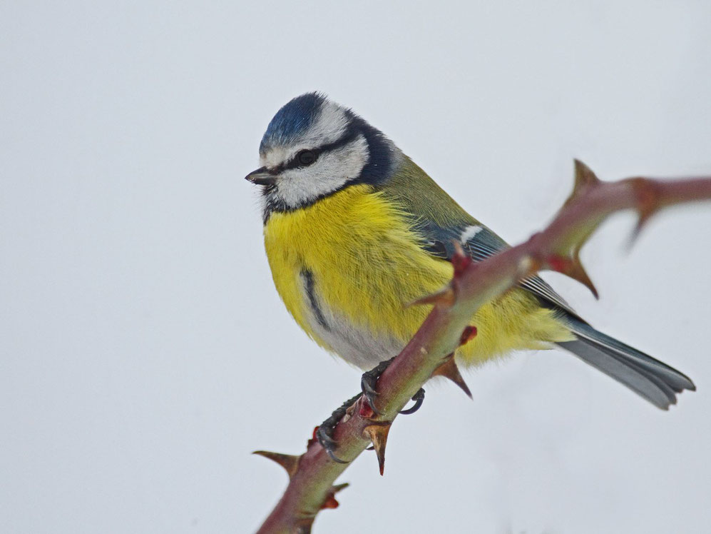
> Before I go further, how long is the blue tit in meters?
0.108 meters
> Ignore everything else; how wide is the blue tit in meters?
0.045 meters
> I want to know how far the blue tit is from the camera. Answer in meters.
0.244 meters
